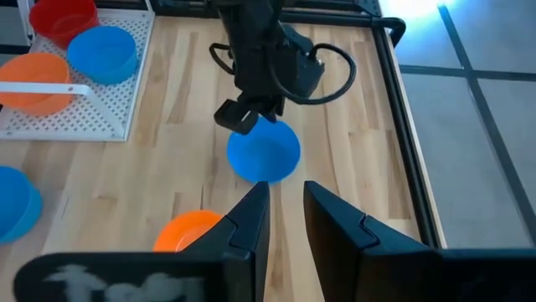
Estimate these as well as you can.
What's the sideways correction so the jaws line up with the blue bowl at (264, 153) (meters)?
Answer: 0.016m left, more or less.
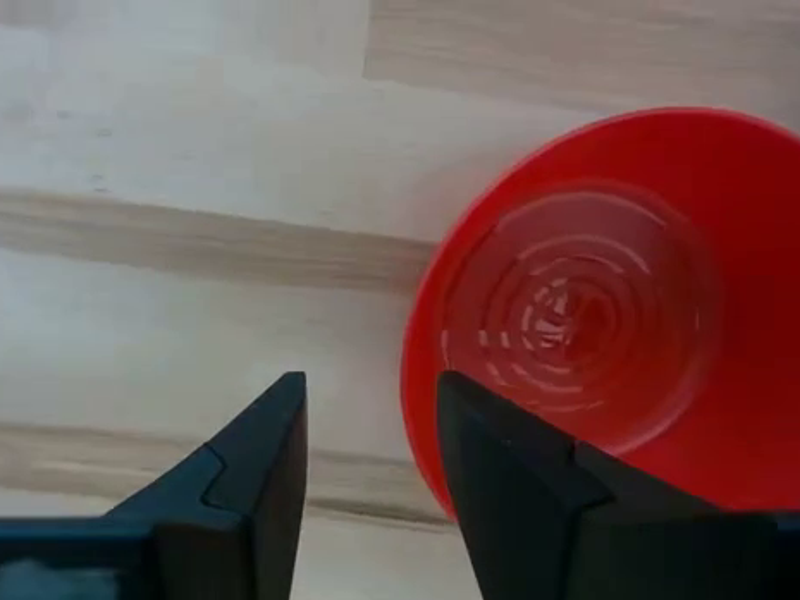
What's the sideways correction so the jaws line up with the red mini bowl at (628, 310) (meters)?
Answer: 0.083m right, more or less.
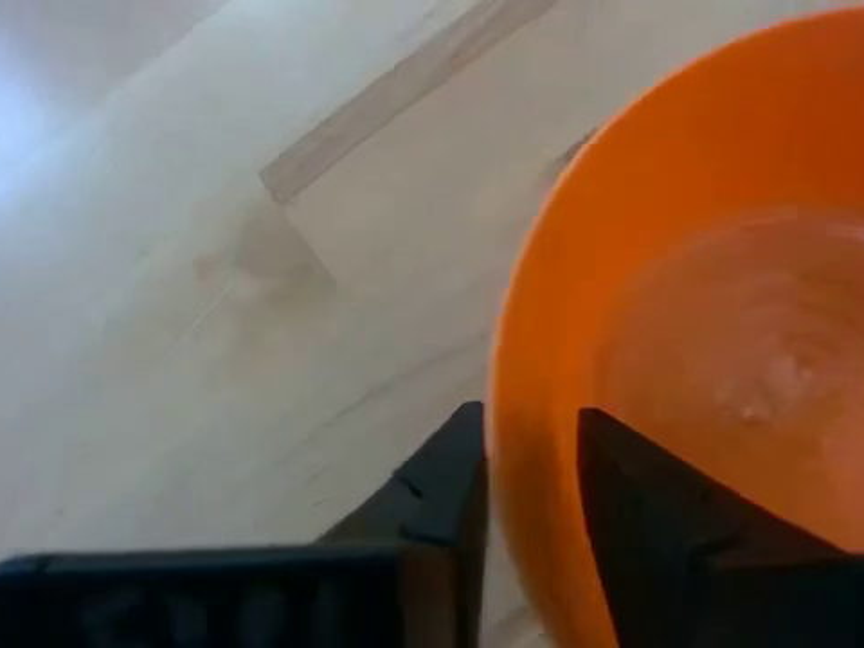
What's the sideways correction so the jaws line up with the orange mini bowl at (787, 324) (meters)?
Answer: 0.054m right, more or less.
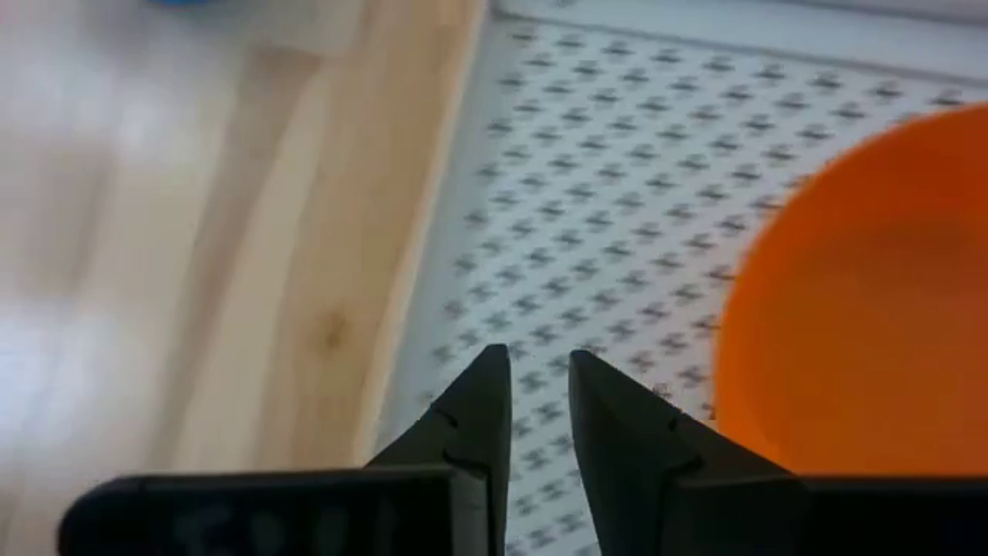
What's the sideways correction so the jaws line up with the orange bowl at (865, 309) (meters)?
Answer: 0.100m right, more or less.
